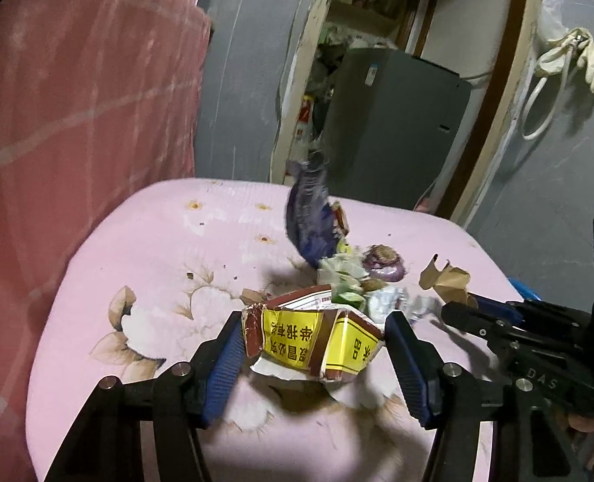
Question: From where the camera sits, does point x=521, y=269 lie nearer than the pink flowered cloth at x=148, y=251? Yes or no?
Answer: No

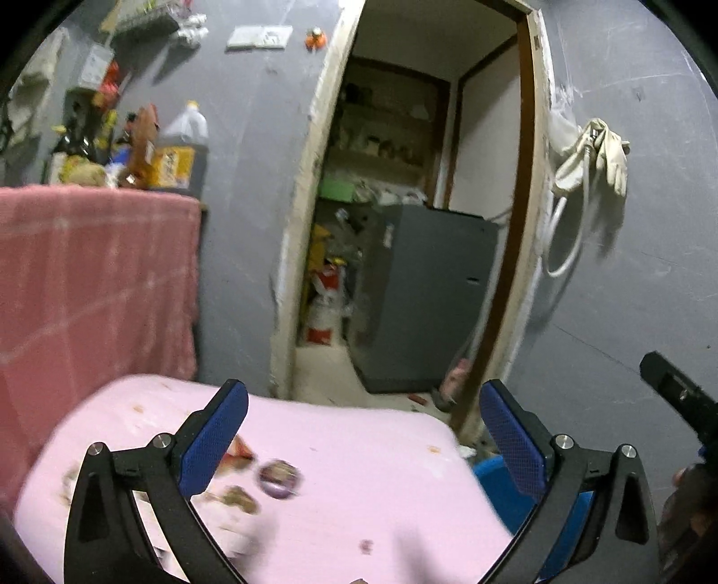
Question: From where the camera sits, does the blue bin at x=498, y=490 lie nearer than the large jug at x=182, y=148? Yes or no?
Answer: Yes

